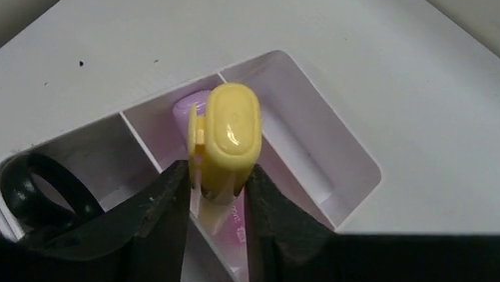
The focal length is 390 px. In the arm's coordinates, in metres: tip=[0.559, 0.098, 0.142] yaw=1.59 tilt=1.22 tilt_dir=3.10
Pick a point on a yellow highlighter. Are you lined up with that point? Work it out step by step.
Yellow highlighter: pixel (226, 136)
Where the gripper would land if it went straight down: (215, 169)
Gap right in the image ≈ -0.003 m
Gap up in the image ≈ -0.003 m
Image right, in the arm's axes = (cos(yaw), sin(yaw)) = (cos(1.59), sin(1.59)) = (-0.019, 1.000)
Image up, in the arm's axes = (-sin(yaw), cos(yaw)) = (-1.000, -0.019)
Move = gap right · image right + gap up · image up = -0.003 · (-0.019, 1.000) + (-0.003) · (-1.000, -0.019) = (0.003, -0.003) m
Goal = tip + move = (0.559, 0.098) + (0.003, -0.003) = (0.562, 0.095) m
Distance to move = √(0.003² + (-0.003)²) = 0.004 m
Lined up (within 0.02 m)? 0.004 < 0.02, so yes
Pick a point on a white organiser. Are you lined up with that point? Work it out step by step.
White organiser: pixel (311, 156)
Where the gripper would land if it went straight down: (215, 169)
Gap right in the image ≈ 0.079 m
Gap up in the image ≈ 0.036 m
Image right, in the arm's axes = (cos(yaw), sin(yaw)) = (cos(1.59), sin(1.59)) = (-0.019, 1.000)
Image up, in the arm's axes = (-sin(yaw), cos(yaw)) = (-1.000, -0.019)
Move = gap right · image right + gap up · image up = 0.079 · (-0.019, 1.000) + 0.036 · (-1.000, -0.019) = (-0.038, 0.078) m
Goal = tip + move = (0.559, 0.098) + (-0.038, 0.078) = (0.521, 0.176) m
Distance to move = √((-0.038)² + 0.078²) = 0.087 m
Lined up (within 0.02 m)? 0.087 ≥ 0.02, so no
